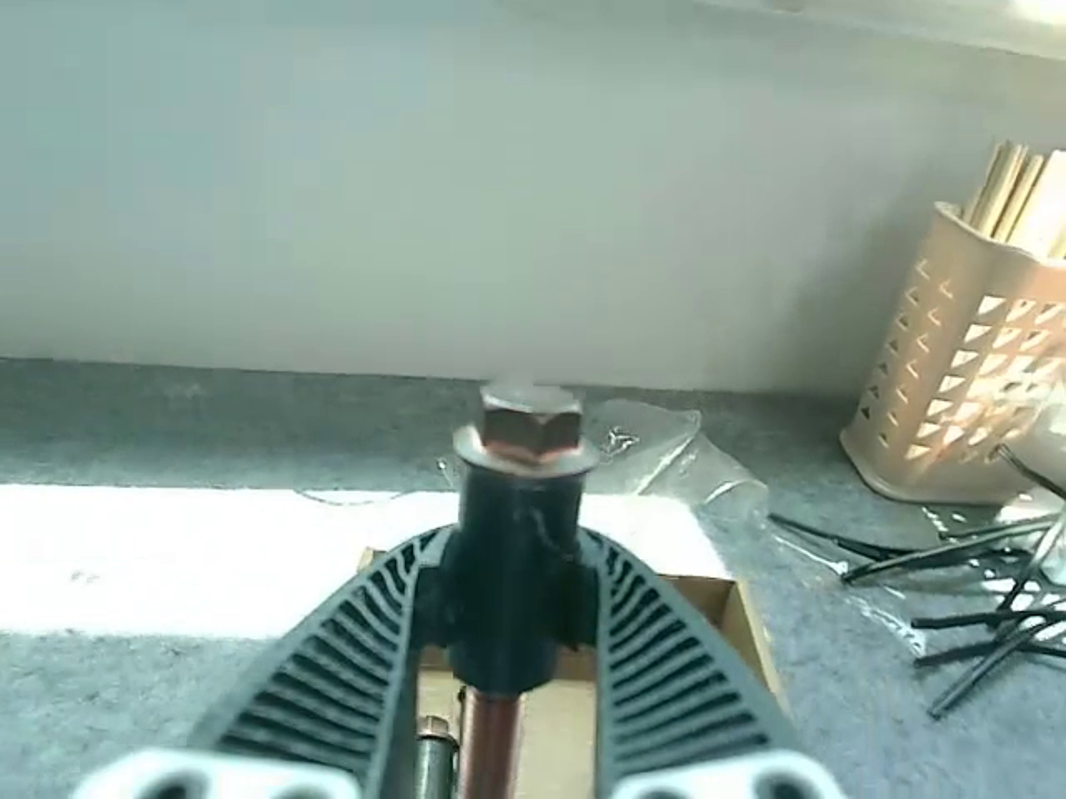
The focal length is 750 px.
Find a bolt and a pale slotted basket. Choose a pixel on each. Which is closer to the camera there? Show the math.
Bolt: pixel (528, 426), depth: about 10.7 cm
Pale slotted basket: pixel (968, 383), depth: about 40.6 cm
Comparison: 10.7 < 40.6
Closer to the camera: bolt
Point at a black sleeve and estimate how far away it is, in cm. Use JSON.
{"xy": [515, 583], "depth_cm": 11.2}
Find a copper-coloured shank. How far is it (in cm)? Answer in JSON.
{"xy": [493, 739], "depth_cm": 12.4}
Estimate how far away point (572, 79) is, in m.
0.405
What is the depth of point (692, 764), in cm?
7.7
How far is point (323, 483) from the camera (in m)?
0.392
